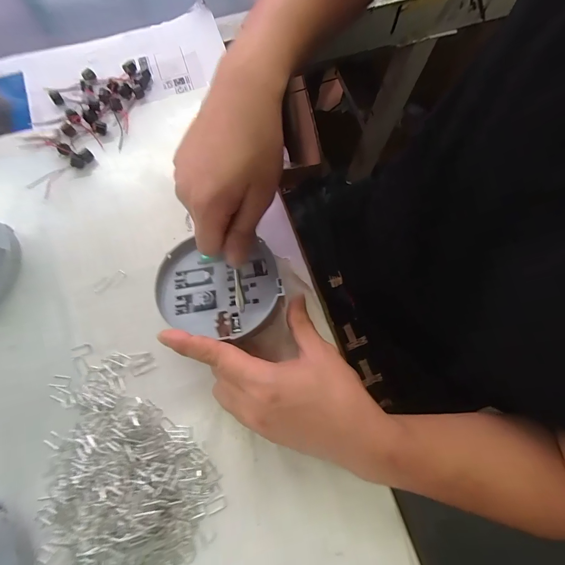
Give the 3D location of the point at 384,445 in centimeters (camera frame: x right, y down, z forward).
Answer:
(6.9, 11.0, 21.1)

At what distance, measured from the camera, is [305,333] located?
251mm

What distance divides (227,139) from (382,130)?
563 millimetres

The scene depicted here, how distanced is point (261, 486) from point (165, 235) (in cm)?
23.6

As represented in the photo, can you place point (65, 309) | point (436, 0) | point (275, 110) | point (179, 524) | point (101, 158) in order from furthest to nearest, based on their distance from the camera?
point (436, 0)
point (101, 158)
point (65, 309)
point (179, 524)
point (275, 110)

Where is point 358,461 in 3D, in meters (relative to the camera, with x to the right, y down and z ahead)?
(0.052, 0.124, 0.216)

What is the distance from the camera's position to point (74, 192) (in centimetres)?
30.9

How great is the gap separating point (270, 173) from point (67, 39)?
2004mm

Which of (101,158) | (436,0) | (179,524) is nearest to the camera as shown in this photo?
(179,524)

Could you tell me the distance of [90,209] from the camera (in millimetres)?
307

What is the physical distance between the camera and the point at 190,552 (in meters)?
0.238

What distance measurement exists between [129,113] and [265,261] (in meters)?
0.229

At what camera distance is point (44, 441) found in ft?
0.834

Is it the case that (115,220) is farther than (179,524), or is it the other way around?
(115,220)

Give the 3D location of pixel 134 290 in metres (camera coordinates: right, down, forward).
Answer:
(-0.136, 0.007, 0.288)

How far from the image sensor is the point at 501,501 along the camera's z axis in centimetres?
24.1

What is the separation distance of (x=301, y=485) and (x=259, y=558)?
59mm

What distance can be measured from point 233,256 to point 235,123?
9.2 centimetres

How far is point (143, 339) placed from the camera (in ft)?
0.912

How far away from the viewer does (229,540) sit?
241 millimetres

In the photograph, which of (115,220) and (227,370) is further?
(115,220)

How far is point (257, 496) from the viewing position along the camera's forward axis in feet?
0.815

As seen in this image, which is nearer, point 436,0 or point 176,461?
point 176,461
